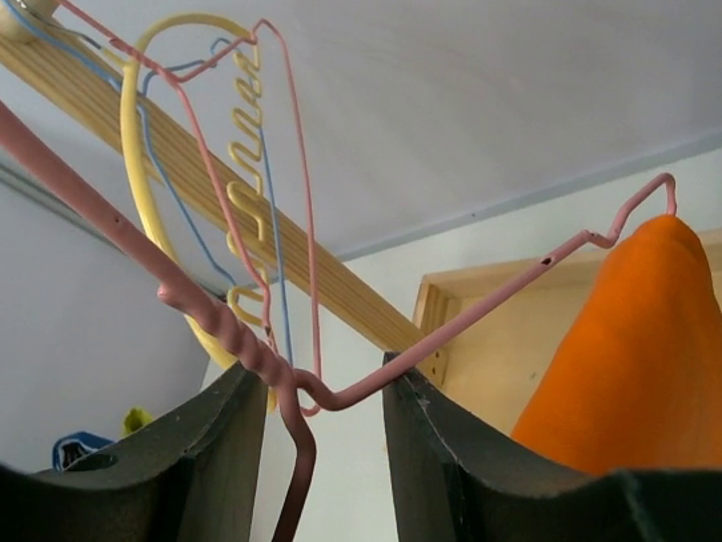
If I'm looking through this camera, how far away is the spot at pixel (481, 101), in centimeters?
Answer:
around 62.8 cm
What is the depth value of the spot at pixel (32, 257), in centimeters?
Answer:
around 87.6 cm
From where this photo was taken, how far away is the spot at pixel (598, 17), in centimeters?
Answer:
around 52.5 cm
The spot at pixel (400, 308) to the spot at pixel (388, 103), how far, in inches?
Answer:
around 11.4 in
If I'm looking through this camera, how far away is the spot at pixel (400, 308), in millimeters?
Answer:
around 771 mm
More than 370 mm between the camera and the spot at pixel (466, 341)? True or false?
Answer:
true
